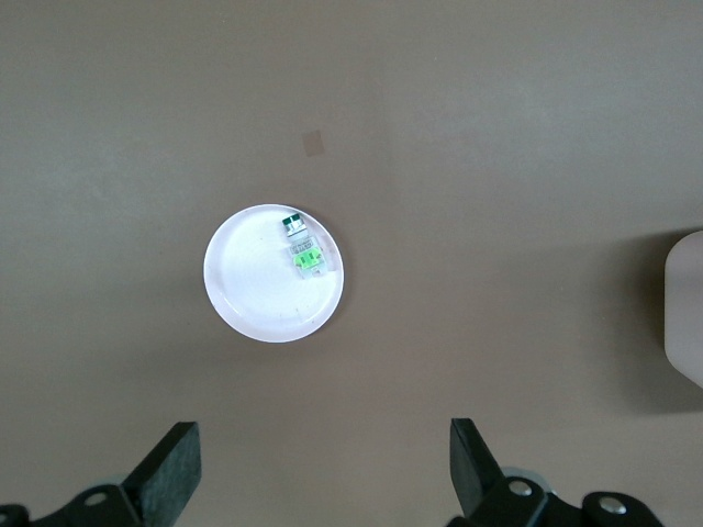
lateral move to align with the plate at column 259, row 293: left 120 millimetres
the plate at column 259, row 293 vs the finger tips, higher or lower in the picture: higher
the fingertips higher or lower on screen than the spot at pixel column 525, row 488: higher
